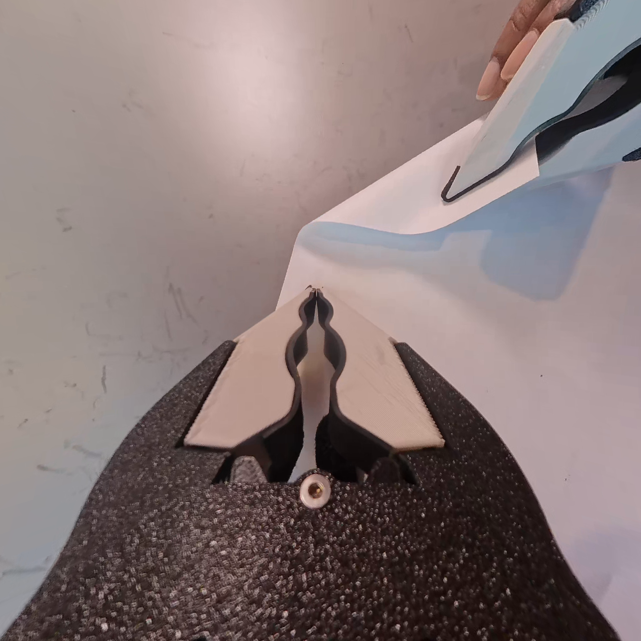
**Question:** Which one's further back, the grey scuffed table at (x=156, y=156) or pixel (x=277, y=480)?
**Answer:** grey scuffed table at (x=156, y=156)

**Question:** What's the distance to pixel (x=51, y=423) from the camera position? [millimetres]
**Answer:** 146

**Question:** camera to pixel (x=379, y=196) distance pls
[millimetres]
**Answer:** 162

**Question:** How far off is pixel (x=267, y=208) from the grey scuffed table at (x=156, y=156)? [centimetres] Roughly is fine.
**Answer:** 8

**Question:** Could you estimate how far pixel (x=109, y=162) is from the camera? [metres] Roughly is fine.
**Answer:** 0.17

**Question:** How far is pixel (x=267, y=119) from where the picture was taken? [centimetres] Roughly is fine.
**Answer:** 17

